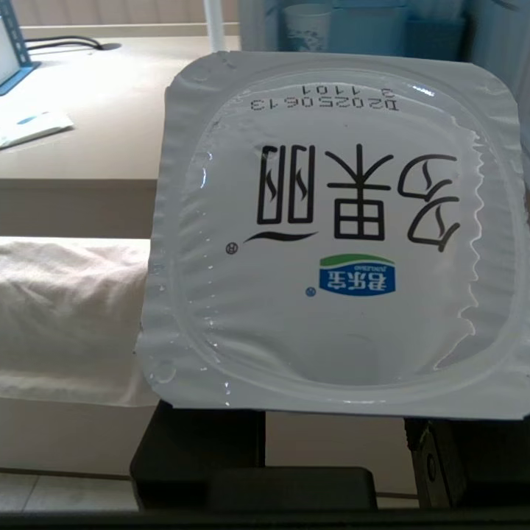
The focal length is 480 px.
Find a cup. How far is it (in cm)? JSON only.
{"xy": [315, 39], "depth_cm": 70.5}
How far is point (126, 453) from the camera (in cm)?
112.9
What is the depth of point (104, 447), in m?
1.118
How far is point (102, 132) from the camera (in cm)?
73.6
